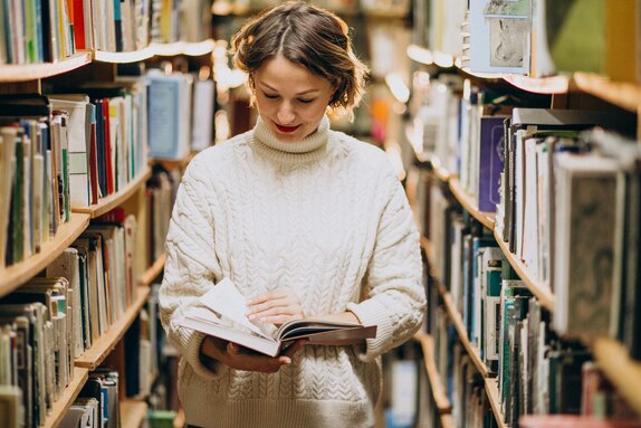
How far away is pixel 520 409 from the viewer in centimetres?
214

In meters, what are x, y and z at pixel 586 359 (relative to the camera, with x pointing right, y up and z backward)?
(0.49, -0.26, -1.74)

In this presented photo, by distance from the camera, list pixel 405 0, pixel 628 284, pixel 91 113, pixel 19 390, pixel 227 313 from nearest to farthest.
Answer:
pixel 628 284
pixel 19 390
pixel 227 313
pixel 91 113
pixel 405 0

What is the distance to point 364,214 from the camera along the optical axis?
7.26 feet

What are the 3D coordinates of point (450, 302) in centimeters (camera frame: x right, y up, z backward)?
(47, -32, -347)

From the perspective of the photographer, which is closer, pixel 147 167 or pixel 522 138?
pixel 522 138

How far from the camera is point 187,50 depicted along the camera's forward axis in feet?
13.8

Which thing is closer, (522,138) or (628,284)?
(628,284)

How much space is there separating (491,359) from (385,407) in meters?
2.51

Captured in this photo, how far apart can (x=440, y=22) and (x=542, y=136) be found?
184 cm

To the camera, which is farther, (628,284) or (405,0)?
(405,0)

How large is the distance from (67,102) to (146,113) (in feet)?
3.47

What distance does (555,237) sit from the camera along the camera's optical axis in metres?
1.74

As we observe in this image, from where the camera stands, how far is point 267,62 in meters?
2.11

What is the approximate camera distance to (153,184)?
384 centimetres

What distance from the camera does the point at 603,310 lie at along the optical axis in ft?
4.84

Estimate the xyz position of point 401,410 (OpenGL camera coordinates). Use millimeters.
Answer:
(387, -940, -4554)

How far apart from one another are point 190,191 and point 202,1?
8.49 ft

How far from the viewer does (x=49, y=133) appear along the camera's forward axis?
81.1 inches

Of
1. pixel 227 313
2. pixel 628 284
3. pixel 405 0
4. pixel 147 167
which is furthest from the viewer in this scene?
pixel 405 0

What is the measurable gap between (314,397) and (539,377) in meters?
0.53

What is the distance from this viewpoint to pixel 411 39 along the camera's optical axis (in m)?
5.01

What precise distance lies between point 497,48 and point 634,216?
1.12 meters
